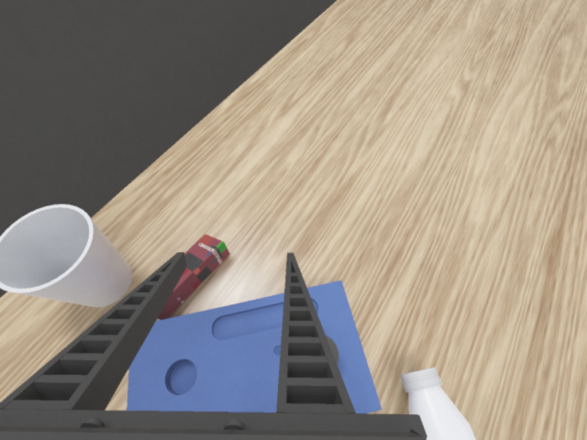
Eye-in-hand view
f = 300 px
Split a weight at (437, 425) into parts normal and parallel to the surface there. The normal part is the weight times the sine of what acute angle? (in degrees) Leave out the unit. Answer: 63
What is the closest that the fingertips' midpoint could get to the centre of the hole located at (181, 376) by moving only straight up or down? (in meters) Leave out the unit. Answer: 0.084
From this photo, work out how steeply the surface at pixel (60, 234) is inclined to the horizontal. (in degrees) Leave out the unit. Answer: 82
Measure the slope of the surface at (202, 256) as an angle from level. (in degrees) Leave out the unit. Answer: 36
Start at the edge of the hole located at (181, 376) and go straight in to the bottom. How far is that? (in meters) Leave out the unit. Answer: 0.012
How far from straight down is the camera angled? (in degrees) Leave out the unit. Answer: 30
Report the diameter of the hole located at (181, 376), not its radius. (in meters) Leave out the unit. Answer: 0.027
